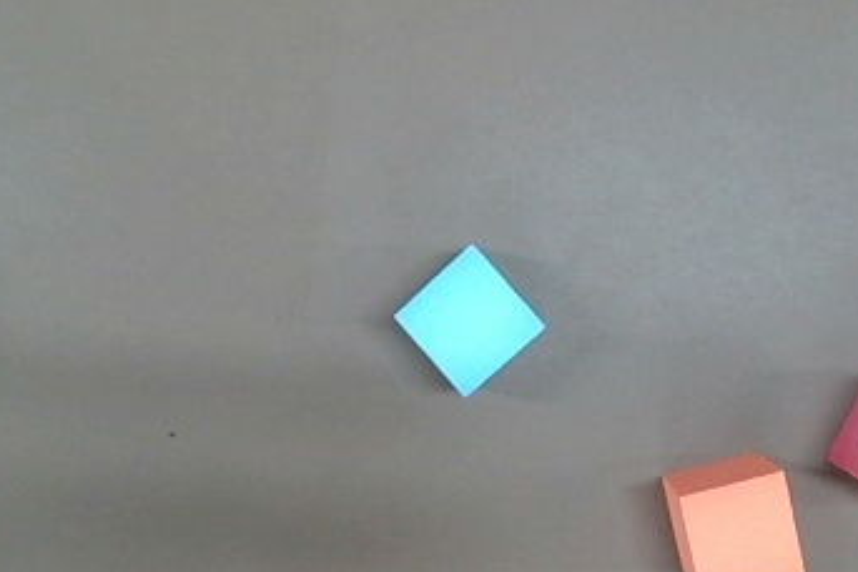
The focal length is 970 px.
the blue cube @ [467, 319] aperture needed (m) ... 0.057
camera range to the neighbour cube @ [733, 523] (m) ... 0.541
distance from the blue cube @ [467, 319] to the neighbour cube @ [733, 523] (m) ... 0.186
